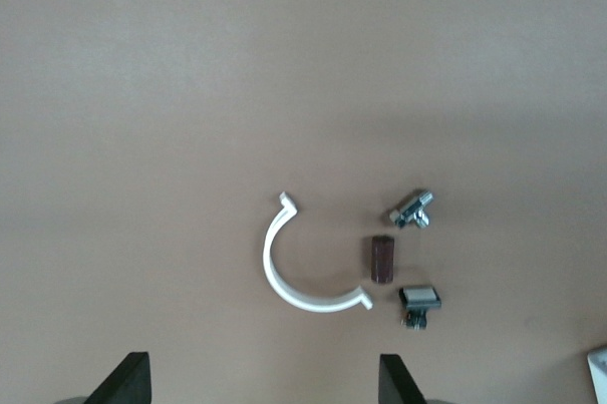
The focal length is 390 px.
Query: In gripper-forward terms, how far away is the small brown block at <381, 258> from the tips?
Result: Around 35 cm
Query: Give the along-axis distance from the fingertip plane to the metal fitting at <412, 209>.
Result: Around 33 cm
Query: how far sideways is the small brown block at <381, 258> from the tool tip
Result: Right by 13 cm
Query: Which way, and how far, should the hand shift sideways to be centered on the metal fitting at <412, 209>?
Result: Right by 17 cm
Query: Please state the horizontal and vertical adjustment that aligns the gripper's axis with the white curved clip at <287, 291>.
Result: Right by 1 cm, down by 6 cm
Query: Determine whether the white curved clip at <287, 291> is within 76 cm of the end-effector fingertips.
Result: Yes
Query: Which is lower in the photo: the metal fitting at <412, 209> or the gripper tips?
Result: The gripper tips
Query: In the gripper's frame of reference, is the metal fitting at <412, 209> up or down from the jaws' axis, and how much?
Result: Up by 6 cm
